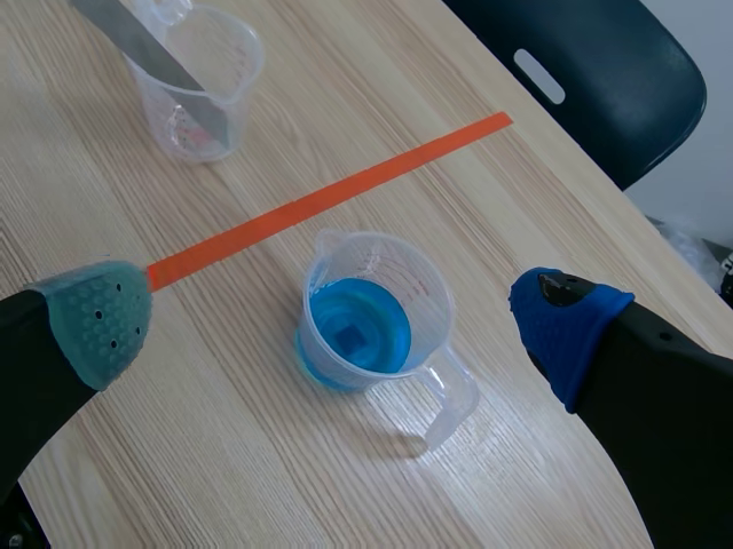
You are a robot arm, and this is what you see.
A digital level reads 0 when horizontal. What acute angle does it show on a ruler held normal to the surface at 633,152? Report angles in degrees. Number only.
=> 21
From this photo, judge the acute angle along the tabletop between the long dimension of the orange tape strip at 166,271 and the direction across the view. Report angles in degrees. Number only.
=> 38
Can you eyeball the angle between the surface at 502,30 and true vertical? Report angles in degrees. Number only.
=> 1
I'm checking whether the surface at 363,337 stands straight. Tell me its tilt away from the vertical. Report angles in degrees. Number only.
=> 70
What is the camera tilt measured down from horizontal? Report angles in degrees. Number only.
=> 59
